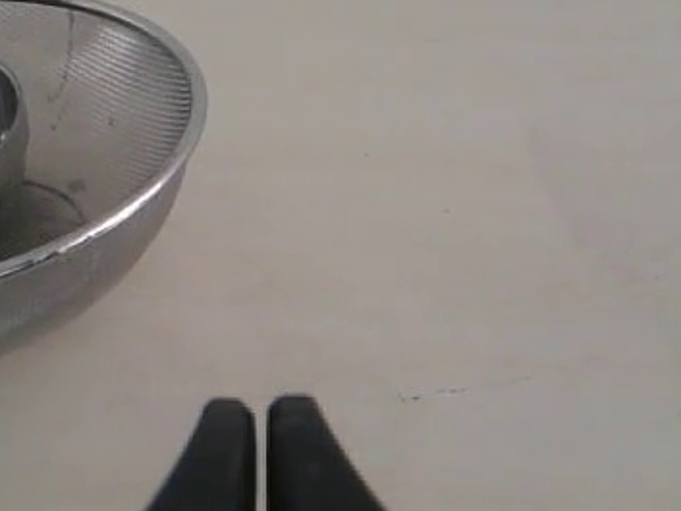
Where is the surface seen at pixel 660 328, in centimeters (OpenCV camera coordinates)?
(11.6, 2.6, 36.1)

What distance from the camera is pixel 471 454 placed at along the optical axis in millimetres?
313

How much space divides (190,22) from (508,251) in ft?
0.89

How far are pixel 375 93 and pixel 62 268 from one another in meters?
0.25

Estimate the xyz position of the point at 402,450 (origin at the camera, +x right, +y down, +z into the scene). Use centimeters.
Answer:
(2.0, 6.3, 31.3)

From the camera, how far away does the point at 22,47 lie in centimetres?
42.2

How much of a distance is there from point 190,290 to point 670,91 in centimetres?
28.2

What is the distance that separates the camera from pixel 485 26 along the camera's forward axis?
56.4 cm

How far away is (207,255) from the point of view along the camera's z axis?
1.271 feet

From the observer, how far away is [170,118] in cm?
38.0

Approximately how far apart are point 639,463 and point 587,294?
0.08 meters

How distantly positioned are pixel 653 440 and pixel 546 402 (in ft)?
0.11

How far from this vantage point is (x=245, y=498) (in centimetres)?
9.3

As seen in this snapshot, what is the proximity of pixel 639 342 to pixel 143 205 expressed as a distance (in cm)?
18.5

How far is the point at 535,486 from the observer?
304 millimetres

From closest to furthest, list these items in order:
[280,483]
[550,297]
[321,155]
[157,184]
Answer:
[280,483]
[157,184]
[550,297]
[321,155]

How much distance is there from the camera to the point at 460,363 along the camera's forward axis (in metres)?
0.34

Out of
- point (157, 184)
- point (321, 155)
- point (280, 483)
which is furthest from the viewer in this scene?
point (321, 155)

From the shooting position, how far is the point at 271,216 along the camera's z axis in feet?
1.34

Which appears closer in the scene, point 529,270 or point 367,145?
point 529,270

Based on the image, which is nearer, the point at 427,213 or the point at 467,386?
the point at 467,386

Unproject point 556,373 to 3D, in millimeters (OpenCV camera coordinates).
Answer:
(75, 41, 342)
